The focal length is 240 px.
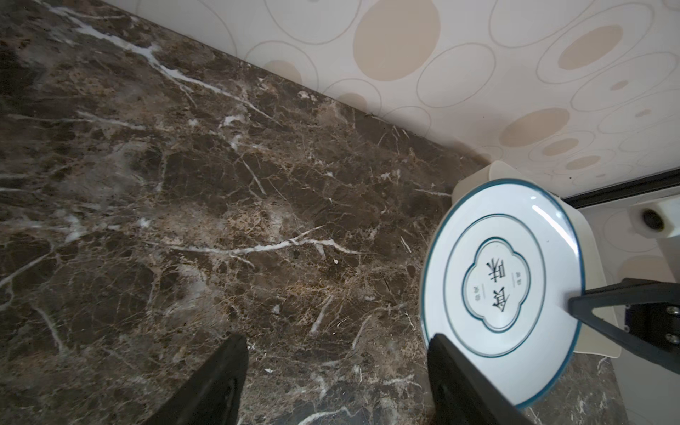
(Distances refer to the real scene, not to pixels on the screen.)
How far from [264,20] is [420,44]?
19.0cm

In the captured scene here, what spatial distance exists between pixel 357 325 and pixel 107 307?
0.228 m

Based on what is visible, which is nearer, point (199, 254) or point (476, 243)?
point (476, 243)

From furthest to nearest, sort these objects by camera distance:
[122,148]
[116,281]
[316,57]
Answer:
[316,57] → [122,148] → [116,281]

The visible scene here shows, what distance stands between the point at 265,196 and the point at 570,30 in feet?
1.339

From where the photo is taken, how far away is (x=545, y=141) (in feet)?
1.573

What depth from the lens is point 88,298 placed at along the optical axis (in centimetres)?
17.8

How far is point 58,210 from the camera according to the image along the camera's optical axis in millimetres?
183

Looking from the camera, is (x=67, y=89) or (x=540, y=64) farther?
(x=540, y=64)

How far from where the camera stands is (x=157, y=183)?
0.218 m

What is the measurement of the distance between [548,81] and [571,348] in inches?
13.39

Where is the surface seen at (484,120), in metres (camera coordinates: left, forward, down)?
(-0.263, 0.424, -0.154)

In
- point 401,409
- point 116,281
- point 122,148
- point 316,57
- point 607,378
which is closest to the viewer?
point 116,281

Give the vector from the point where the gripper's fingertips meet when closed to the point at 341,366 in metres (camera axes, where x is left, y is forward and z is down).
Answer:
(-0.006, 0.162, 0.104)

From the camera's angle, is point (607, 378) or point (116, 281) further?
point (607, 378)

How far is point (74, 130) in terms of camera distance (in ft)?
0.654

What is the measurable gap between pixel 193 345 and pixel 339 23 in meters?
0.341

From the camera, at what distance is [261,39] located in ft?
0.949

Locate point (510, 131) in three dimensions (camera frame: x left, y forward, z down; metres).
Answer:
(-0.329, 0.453, -0.144)

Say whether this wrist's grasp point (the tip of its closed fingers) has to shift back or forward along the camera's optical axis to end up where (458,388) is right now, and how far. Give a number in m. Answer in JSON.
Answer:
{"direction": "back", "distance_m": 0.022}

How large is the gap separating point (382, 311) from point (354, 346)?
0.054 m

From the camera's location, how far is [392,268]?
0.322 metres

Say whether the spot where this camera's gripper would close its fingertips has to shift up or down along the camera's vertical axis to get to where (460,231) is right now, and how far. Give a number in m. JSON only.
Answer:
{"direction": "up", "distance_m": 0.037}

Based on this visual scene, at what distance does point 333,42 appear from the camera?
0.968ft

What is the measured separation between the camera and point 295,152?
296 millimetres

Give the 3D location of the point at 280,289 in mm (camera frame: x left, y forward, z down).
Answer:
(59, 247, 74)

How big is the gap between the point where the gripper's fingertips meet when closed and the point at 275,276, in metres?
0.166
